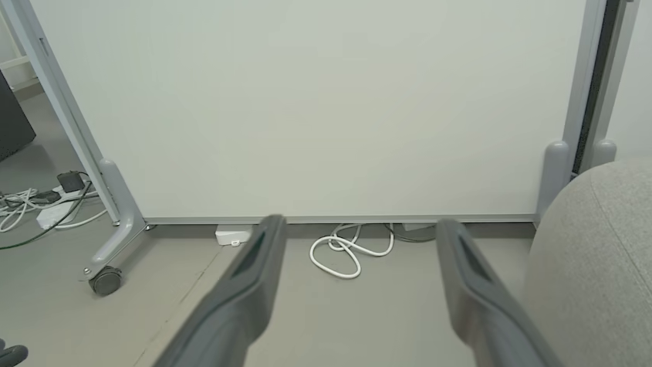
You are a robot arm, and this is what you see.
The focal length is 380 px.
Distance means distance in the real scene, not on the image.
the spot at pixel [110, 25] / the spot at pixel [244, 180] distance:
36.5 cm
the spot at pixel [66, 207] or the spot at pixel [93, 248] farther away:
the spot at pixel [66, 207]
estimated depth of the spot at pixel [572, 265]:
32.7 cm
